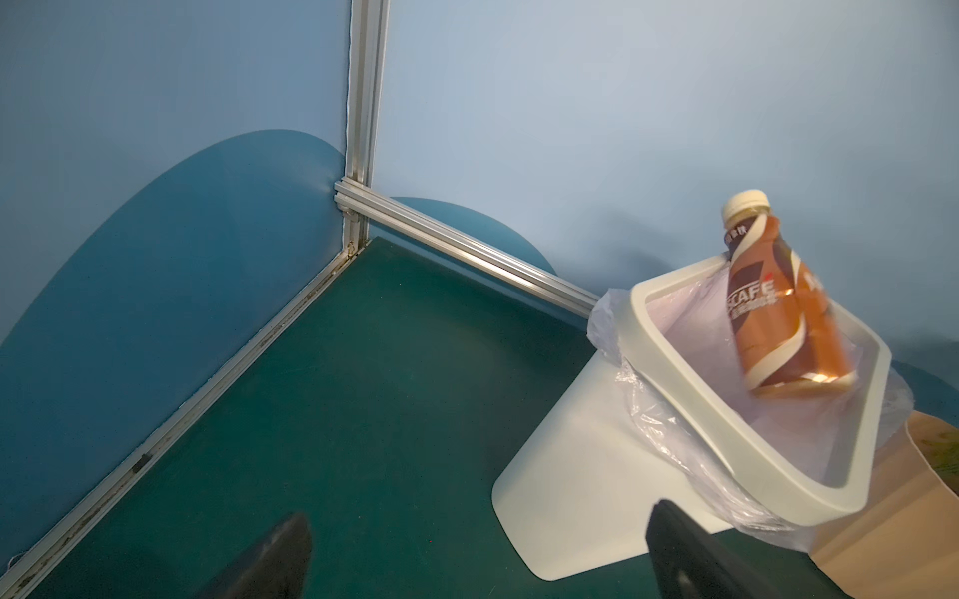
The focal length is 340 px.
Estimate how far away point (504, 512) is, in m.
0.351
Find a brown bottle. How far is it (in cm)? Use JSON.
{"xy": [794, 360], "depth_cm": 21.7}
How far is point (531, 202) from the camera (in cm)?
49.8
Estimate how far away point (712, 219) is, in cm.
44.6
